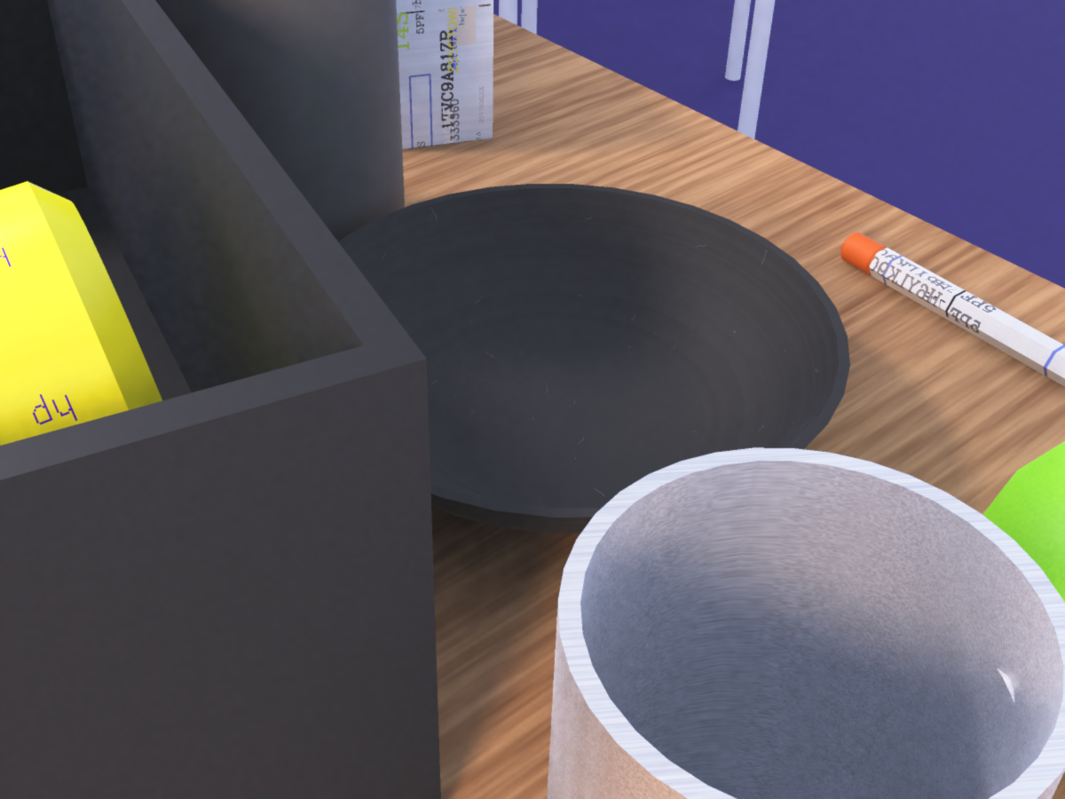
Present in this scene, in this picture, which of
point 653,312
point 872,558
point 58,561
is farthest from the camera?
point 653,312

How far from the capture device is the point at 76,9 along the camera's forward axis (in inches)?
14.35

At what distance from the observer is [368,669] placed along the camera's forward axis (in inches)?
8.94

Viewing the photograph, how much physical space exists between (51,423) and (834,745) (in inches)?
5.82

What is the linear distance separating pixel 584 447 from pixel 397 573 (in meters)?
0.144

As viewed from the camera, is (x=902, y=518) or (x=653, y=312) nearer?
(x=902, y=518)

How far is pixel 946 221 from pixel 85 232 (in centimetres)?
188.8

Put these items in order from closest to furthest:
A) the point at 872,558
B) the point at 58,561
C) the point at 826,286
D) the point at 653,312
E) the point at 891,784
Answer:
the point at 58,561 → the point at 872,558 → the point at 891,784 → the point at 653,312 → the point at 826,286

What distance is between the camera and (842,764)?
0.755 ft

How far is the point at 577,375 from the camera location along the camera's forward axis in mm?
380

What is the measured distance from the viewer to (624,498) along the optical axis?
0.187 meters

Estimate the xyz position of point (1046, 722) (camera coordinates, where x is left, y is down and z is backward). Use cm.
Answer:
(-6.7, 4.2, -16.6)

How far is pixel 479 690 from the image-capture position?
29.2 centimetres

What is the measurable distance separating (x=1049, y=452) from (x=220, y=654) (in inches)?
7.17

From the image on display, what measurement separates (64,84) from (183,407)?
300 mm

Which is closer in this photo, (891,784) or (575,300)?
(891,784)

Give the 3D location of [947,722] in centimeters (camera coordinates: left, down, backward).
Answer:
(-6.6, 5.1, -20.2)

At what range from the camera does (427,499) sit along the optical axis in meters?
0.209

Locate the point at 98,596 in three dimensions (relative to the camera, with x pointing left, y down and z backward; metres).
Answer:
(0.064, 0.029, -0.188)

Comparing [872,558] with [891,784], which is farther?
[891,784]

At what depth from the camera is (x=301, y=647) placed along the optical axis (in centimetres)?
21.5

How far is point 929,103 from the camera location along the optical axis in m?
2.283

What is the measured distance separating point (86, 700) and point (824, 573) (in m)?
0.119
